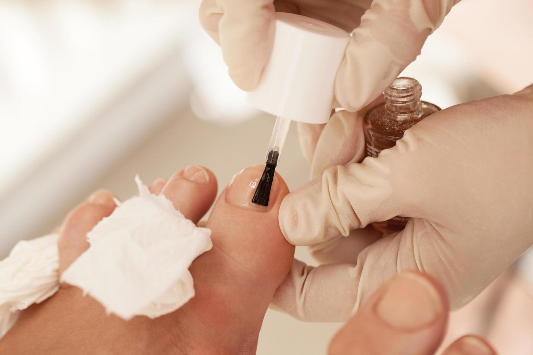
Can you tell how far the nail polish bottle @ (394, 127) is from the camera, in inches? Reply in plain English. In camera coordinates, the nail polish bottle @ (394, 127) has a depth of 9.1 in.
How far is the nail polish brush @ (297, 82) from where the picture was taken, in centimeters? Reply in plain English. The estimated depth of the nail polish brush @ (297, 82) from the camera is 20.6 cm.
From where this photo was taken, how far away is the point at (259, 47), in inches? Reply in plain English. The camera is separated from the point at (259, 47) by 8.1 in.
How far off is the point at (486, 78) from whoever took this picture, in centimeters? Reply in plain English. Looking through the camera, the point at (486, 78) is about 29.7 cm away.
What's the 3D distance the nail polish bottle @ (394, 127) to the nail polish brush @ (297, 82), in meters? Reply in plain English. Going straight from the nail polish bottle @ (394, 127) to the nail polish brush @ (297, 82) covers 0.043 m.
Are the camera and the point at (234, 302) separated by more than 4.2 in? yes
